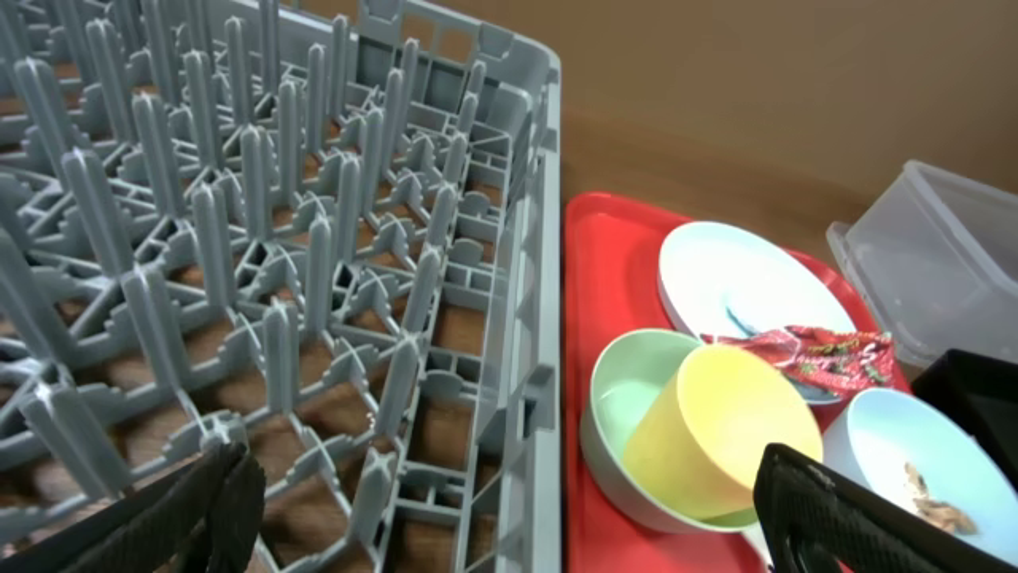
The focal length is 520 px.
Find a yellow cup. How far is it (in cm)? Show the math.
Position in the image: (729, 408)
Edge pixels: (660, 502), (785, 377)
Apparent size = sqrt((785 - 660)^2 + (502 - 377)^2) = 177 px
True size: about 9.1 cm
Distance from the camera = focal length * true size / apparent size = 520 * 9.1 / 177 = 26.7 cm
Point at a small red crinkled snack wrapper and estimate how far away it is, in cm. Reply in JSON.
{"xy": [839, 363], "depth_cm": 37.6}
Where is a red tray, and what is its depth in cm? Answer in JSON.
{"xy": [616, 228], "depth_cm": 46.1}
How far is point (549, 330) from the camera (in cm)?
22.7
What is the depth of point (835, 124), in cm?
61.5
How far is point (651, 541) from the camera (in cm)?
28.2
